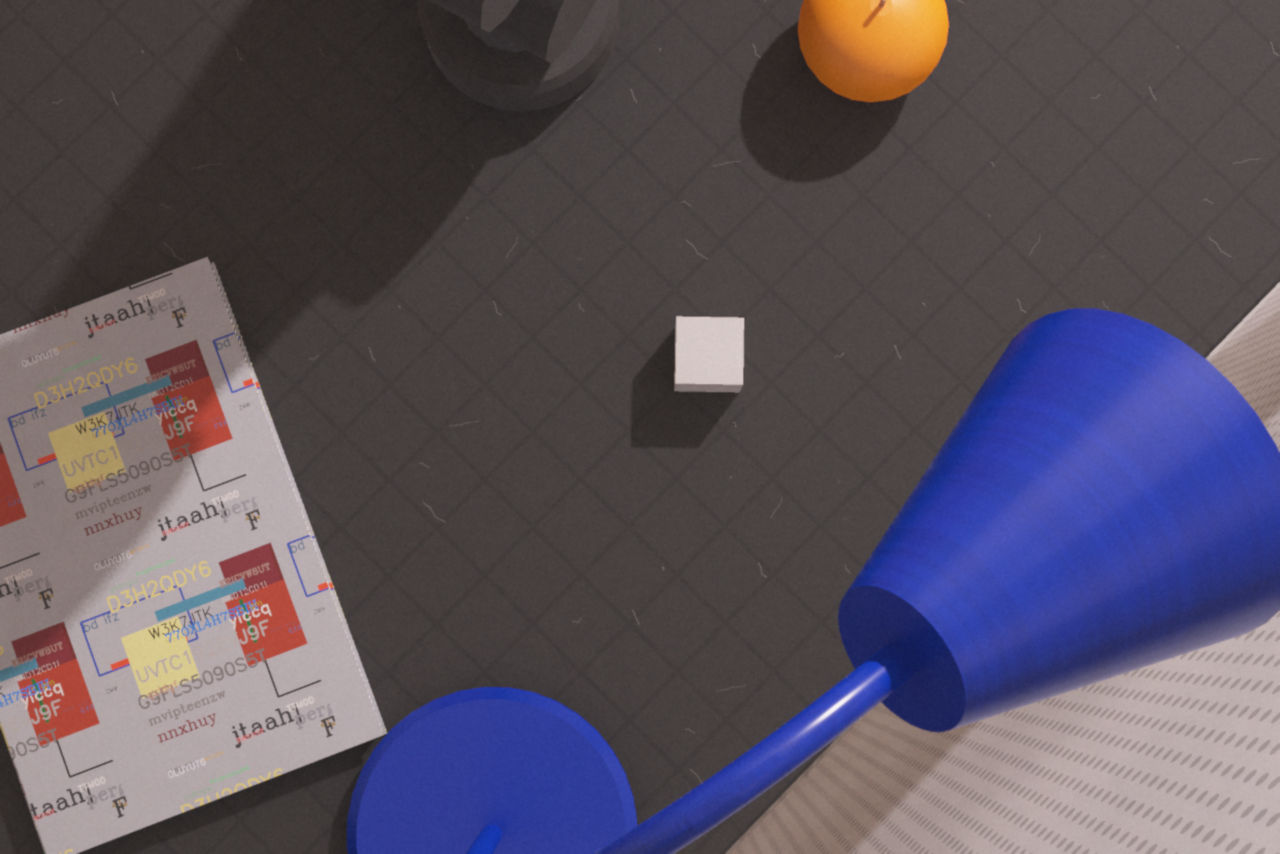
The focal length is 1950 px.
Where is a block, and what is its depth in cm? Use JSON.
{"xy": [709, 354], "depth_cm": 88.2}
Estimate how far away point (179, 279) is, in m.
0.90
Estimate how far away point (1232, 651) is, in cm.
84.7
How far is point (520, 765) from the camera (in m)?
0.88
